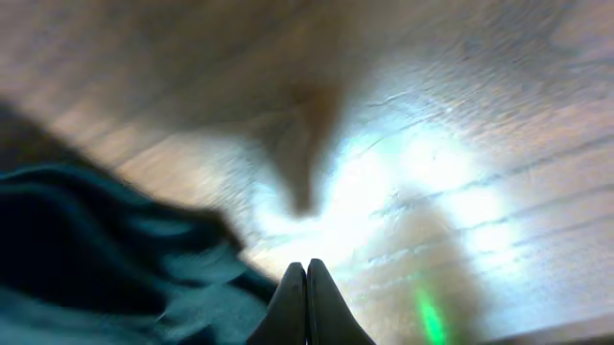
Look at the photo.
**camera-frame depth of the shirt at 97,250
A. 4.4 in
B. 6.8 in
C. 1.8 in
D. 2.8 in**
A

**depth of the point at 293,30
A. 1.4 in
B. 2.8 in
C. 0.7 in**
B

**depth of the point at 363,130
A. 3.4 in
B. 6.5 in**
A

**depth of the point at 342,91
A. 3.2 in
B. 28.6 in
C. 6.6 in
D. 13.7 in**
A

